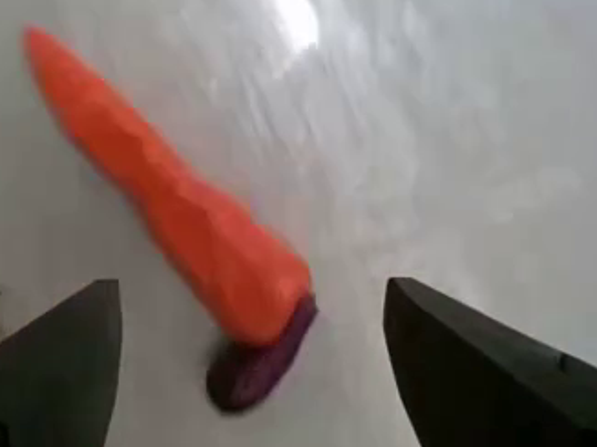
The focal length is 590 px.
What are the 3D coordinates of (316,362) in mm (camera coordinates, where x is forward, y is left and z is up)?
(270, -7, -62)

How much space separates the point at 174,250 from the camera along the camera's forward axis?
23.6 cm

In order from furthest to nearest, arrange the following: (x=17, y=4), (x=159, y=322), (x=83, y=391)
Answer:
(x=159, y=322) → (x=17, y=4) → (x=83, y=391)

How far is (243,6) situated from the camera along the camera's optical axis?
237mm

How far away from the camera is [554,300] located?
0.281 meters

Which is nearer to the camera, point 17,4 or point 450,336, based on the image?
point 450,336

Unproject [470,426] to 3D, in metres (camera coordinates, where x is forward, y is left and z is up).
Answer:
(0.082, -0.022, -0.026)

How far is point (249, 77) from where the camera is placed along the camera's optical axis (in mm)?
242

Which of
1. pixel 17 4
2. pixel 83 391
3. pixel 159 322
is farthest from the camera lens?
pixel 159 322

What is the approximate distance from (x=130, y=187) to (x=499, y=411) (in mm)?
184

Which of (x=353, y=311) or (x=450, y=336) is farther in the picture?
(x=353, y=311)

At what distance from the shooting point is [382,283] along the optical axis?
0.268 m

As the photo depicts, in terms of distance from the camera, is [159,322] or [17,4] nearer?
[17,4]

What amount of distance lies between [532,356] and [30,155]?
0.213 m

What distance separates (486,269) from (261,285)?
10.2cm

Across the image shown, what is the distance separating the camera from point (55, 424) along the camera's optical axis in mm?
68

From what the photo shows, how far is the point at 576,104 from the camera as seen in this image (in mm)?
266

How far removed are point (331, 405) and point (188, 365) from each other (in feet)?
0.220

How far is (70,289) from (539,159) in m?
0.208

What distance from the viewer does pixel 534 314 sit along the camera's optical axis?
0.281 metres

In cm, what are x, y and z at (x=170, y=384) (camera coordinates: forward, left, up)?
(26.1, 5.8, -7.2)

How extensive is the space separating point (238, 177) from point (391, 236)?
71 mm

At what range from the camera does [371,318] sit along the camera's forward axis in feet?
0.886
